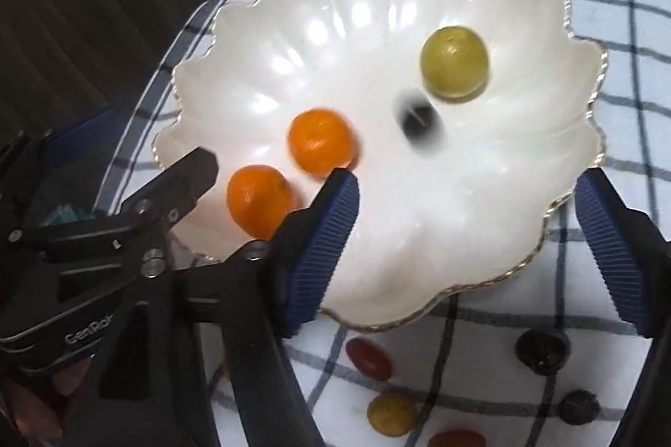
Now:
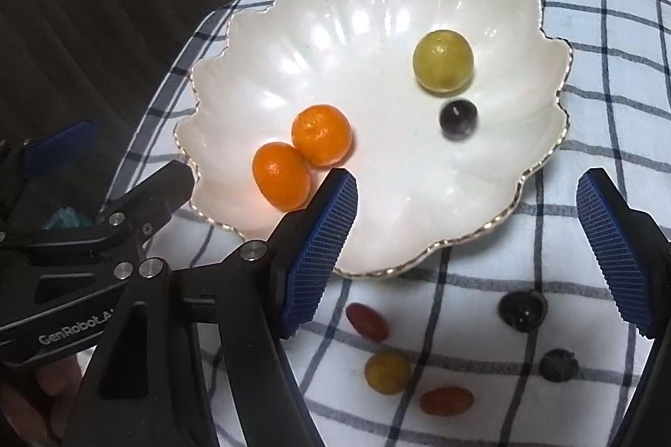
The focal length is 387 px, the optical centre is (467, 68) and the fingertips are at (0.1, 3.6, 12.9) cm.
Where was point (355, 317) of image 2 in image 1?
[355, 354]
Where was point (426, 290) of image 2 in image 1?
[435, 325]
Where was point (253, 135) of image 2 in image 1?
[242, 143]
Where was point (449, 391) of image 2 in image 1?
[460, 433]
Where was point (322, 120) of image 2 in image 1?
[322, 125]
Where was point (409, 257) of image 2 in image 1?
[417, 304]
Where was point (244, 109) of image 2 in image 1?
[232, 114]
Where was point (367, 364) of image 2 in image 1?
[370, 406]
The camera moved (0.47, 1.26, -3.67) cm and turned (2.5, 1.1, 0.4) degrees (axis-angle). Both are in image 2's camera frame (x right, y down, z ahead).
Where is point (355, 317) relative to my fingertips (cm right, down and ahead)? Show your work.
In image 1: (355, 354)
Lens distortion: too large to triangulate
Depth by eye ≈ 18.4 cm
Right of the camera ≈ -6.5 cm
Down from the camera ≈ 14.5 cm
Offset = (right, down, depth) - fingertips = (-6.5, 14.5, 18.4) - (0.1, 3.6, 12.9) = (-6.6, 10.9, 5.5) cm
If I closed now, would that point be between the fingertips? no
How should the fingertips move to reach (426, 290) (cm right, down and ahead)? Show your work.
In image 1: (435, 325)
Lens distortion: too large to triangulate
Depth by eye ≈ 20.8 cm
Right of the camera ≈ -2.5 cm
Down from the camera ≈ 13.6 cm
Offset = (right, down, depth) - fingertips = (-2.5, 13.6, 20.8) - (0.1, 3.6, 12.9) = (-2.6, 10.0, 7.9) cm
If I closed now, would that point be between the fingertips? no
